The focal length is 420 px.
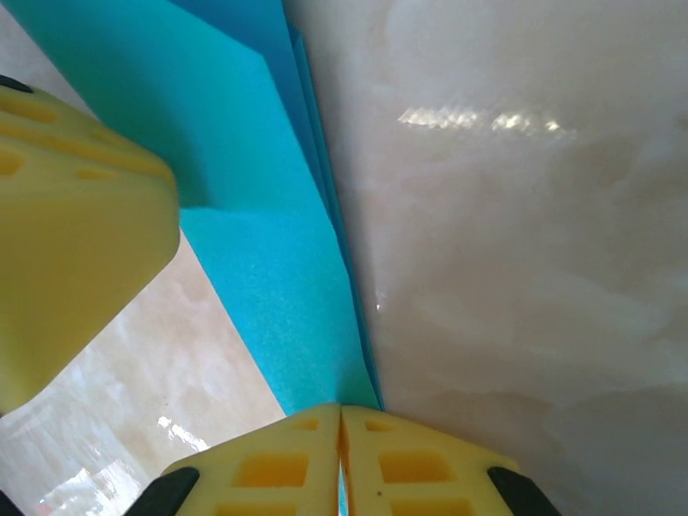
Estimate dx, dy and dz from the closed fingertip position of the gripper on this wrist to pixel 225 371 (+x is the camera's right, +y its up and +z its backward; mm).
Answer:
(-31, 8, -14)

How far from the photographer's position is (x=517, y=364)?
6.5cm

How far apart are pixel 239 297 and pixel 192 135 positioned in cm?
3.4

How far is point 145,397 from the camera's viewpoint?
136 mm

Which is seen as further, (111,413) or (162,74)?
(111,413)

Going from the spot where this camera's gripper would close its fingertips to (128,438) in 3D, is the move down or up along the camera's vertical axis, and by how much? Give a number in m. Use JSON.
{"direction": "down", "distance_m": 0.029}

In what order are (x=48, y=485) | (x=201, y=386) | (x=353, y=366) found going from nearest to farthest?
(x=353, y=366), (x=201, y=386), (x=48, y=485)

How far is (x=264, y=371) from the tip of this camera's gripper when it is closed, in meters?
0.022

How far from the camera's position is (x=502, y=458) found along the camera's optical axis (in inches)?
2.58

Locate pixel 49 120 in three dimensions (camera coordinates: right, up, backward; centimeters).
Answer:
(-5.0, 2.4, -7.1)

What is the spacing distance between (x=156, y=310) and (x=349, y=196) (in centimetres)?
7.3

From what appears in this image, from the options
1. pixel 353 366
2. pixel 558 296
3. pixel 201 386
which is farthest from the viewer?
pixel 201 386

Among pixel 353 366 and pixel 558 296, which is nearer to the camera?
pixel 558 296

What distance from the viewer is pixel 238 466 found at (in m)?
0.066

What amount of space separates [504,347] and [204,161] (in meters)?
0.061

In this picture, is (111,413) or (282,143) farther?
(111,413)

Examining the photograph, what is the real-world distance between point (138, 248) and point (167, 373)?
2.69 inches

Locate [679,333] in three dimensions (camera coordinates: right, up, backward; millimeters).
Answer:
(42, -9, -52)

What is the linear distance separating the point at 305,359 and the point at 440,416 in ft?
0.094

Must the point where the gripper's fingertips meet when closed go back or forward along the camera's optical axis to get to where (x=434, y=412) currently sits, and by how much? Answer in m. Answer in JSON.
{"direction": "back", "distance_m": 0.017}

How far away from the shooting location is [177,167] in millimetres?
80

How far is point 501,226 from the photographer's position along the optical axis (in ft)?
0.198

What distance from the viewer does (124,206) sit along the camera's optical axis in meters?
0.064

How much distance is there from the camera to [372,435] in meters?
0.074

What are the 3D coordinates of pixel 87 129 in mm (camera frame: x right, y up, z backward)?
(-45, 24, -74)

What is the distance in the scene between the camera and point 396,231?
0.069 metres

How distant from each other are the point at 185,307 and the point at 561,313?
0.087m
